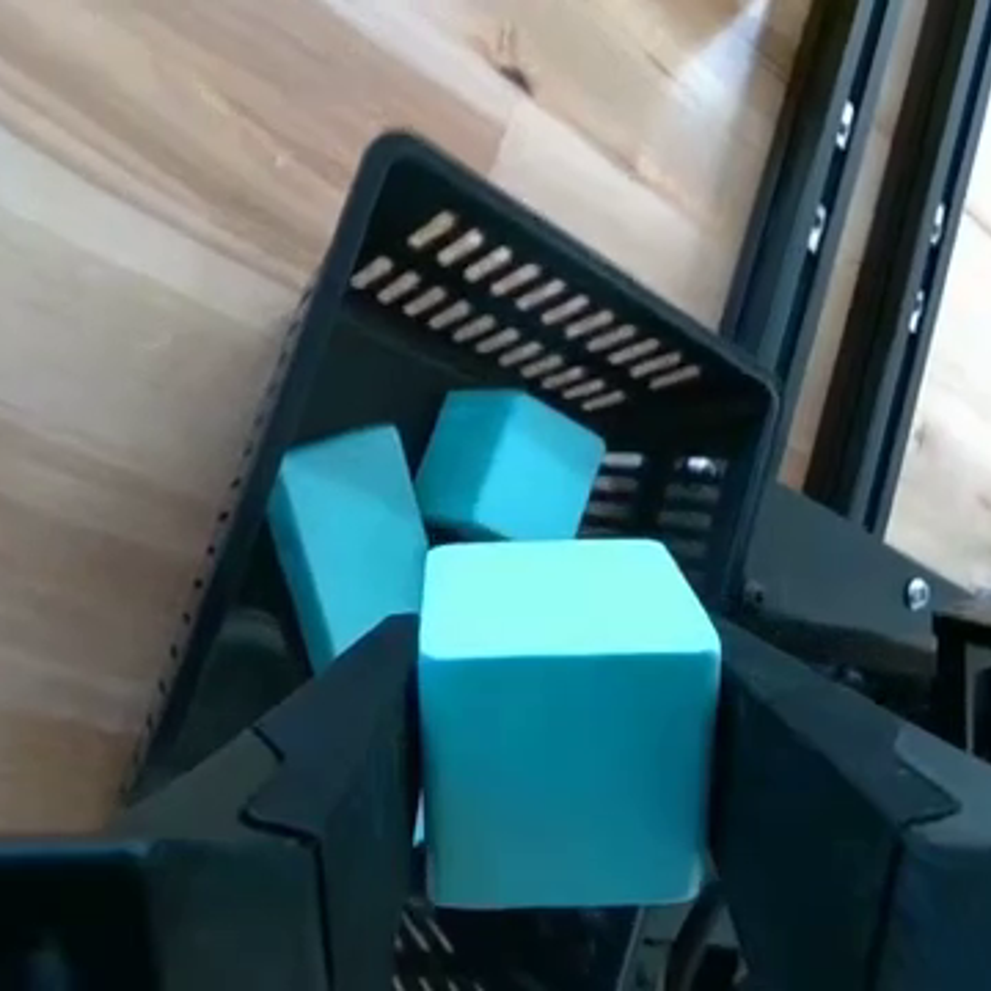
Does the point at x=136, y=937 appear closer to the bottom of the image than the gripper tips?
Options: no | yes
yes
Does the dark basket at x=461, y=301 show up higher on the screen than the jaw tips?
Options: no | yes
yes
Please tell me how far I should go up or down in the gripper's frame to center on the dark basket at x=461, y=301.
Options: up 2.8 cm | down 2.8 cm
up 2.8 cm
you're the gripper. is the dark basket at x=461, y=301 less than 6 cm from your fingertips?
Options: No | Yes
No
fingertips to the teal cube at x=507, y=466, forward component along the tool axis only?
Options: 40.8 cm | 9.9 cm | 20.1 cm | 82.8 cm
9.9 cm
